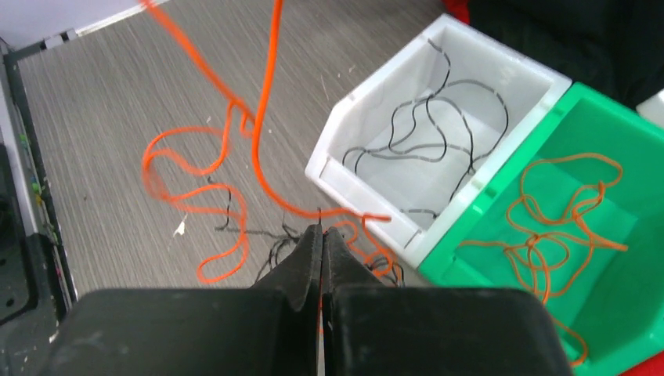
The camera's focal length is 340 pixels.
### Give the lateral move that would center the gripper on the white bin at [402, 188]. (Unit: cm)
right by 7.1

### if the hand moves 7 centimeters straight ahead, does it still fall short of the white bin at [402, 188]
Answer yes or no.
Yes

